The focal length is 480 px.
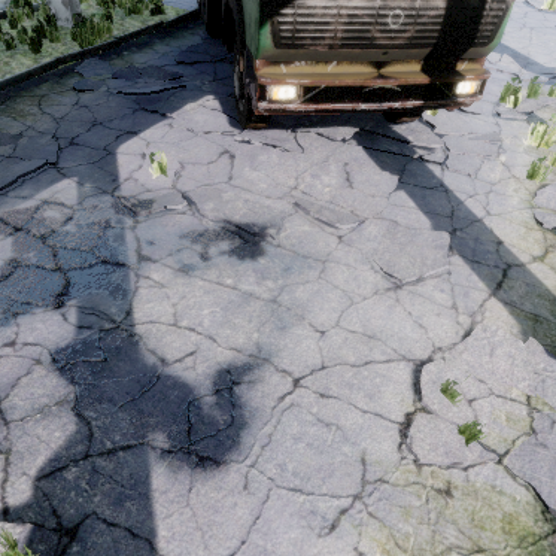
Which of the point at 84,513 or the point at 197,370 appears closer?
the point at 84,513

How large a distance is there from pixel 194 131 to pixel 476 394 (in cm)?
522

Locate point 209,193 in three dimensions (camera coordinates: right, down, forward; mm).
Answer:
(-837, -1039, 5818)

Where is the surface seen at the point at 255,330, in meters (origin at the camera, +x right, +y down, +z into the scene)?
(-0.20, 0.47, 4.30)

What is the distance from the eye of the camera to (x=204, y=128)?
276 inches

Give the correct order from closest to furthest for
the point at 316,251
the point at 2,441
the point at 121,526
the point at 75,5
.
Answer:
the point at 121,526 < the point at 2,441 < the point at 316,251 < the point at 75,5

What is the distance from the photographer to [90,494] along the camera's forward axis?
10.4ft

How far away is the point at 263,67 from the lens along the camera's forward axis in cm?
530

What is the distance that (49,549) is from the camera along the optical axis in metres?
2.83

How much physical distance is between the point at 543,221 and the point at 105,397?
5256 mm

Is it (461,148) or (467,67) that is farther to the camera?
(461,148)

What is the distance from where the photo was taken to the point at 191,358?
159 inches

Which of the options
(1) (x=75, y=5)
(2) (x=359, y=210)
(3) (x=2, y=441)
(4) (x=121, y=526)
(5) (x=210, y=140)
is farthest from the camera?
(1) (x=75, y=5)

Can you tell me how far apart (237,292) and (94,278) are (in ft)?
4.61

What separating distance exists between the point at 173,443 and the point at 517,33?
13.1 meters

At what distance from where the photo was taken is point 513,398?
393 cm

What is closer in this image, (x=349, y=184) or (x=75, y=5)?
(x=349, y=184)

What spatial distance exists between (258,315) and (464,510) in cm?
225

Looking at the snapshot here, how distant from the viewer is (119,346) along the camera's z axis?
4080mm

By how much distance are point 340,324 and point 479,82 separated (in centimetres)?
369

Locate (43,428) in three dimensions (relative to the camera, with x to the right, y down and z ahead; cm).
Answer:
(-171, 110, 350)

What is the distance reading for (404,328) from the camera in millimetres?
4423

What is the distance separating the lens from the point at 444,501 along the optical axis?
10.8 feet
